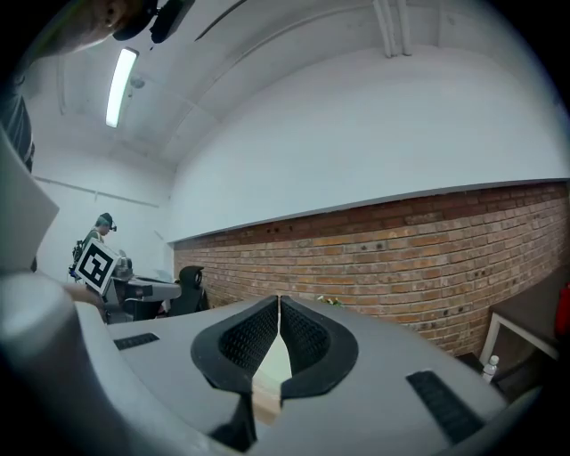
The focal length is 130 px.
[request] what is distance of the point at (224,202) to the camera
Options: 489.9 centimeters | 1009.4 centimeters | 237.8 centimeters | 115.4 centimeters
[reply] 115.4 centimeters
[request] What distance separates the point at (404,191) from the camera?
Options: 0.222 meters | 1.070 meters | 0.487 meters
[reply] 0.487 meters
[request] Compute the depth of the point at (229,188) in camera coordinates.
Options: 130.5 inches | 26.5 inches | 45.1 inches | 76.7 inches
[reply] 45.1 inches
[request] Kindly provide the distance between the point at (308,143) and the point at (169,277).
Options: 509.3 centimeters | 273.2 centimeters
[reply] 273.2 centimeters
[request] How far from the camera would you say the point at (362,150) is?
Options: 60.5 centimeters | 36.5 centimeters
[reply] 60.5 centimeters
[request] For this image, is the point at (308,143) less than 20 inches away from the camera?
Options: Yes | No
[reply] No
